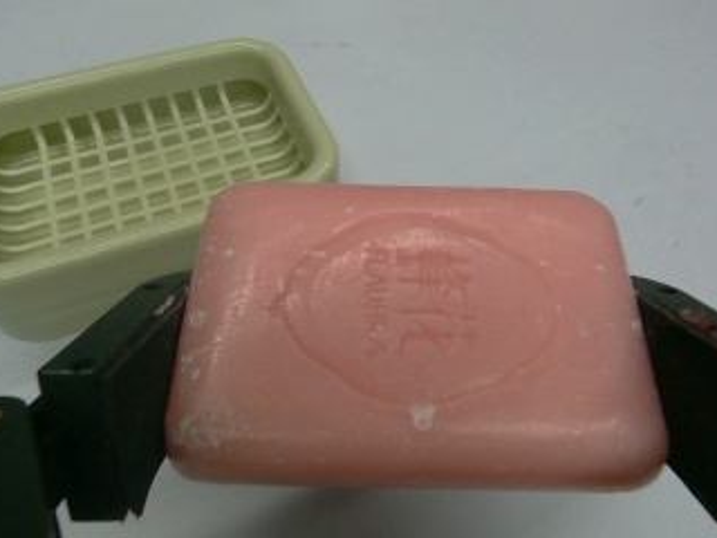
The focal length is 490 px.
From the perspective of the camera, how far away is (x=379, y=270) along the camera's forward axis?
0.079m

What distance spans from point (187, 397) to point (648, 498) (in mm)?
138

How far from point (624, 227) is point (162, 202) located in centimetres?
17.4

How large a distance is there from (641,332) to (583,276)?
0.042 ft

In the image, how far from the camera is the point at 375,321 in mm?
75

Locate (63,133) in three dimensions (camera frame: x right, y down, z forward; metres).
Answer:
(-0.110, -0.051, 0.179)

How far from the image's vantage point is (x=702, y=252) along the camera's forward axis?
0.188 meters

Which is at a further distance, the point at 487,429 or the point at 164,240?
the point at 164,240

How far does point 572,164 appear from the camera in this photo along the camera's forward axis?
20.8cm

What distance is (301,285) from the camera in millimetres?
78

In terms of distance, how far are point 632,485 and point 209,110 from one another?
187mm

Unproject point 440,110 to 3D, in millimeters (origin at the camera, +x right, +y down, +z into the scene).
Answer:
(37, -72, 221)

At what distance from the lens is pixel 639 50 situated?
25.4 cm

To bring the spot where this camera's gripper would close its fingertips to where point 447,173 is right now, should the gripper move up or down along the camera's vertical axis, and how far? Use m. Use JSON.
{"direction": "up", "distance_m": 0.047}

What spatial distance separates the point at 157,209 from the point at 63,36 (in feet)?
0.466

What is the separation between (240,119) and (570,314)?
152 mm

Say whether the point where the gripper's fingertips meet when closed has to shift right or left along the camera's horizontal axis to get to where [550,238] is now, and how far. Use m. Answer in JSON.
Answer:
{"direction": "right", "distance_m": 0.025}

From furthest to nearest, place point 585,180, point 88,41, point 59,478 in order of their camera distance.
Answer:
point 88,41
point 585,180
point 59,478

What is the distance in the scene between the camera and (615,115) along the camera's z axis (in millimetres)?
226

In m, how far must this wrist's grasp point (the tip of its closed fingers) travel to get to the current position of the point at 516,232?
0.038

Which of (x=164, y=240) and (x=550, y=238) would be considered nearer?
(x=550, y=238)

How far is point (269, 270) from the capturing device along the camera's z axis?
0.079 metres

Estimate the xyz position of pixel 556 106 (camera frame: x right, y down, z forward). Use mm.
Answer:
(92, -76, 227)

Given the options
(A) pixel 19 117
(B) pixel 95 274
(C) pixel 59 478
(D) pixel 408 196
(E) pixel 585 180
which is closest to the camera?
(C) pixel 59 478

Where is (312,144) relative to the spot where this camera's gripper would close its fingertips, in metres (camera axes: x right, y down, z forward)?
(-0.023, -0.049, 0.049)

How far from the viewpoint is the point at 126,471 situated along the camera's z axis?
0.065 m

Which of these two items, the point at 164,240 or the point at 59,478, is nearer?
the point at 59,478
